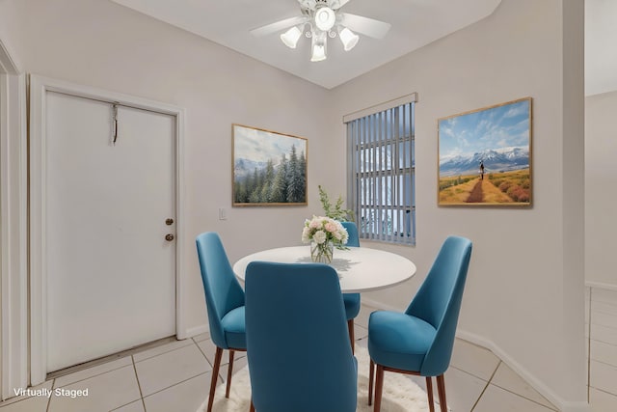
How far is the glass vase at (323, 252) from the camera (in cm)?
155.3
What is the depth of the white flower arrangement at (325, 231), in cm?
150.3
